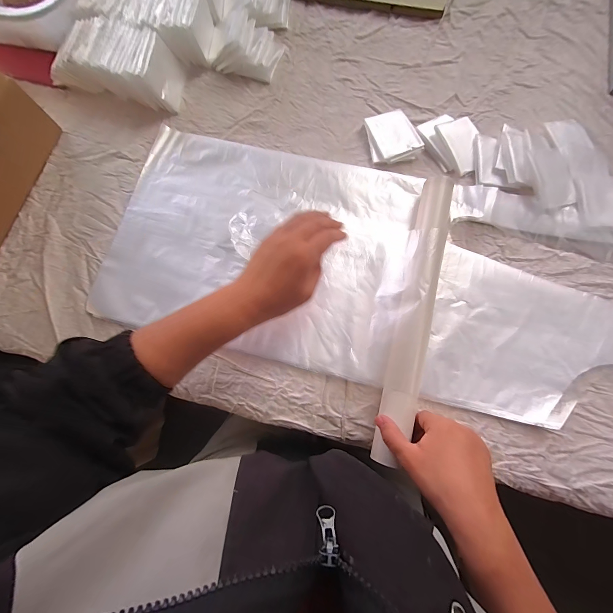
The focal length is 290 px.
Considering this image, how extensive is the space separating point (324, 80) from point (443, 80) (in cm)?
19.6

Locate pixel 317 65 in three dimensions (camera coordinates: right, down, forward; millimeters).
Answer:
(19, -407, 493)

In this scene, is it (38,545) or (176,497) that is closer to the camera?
(38,545)

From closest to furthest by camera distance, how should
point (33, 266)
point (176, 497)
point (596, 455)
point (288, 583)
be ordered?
point (288, 583) < point (176, 497) < point (596, 455) < point (33, 266)

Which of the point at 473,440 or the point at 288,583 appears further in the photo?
the point at 473,440

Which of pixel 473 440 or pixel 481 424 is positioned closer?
pixel 473 440

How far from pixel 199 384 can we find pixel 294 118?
1.402ft

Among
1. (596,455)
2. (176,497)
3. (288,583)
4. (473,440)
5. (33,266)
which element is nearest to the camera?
(288,583)

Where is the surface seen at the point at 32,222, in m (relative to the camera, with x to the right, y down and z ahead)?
(-0.387, -0.119, 0.412)

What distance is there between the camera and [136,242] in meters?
0.40

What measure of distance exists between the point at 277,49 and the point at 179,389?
1.846ft

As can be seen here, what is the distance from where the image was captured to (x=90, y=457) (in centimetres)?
22.2

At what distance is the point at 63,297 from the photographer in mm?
384

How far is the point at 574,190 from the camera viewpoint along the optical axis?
16.11 inches

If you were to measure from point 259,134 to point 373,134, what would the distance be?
17.6 cm

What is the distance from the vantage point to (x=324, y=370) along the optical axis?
1.183 feet

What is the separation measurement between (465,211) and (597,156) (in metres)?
0.23

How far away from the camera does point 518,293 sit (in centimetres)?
37.8

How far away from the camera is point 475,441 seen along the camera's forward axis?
282 mm

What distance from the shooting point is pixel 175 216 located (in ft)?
1.36

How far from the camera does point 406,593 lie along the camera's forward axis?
0.13m

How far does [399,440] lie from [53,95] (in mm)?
714

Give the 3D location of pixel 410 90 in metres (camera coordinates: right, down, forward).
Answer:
(0.169, -0.352, 0.476)
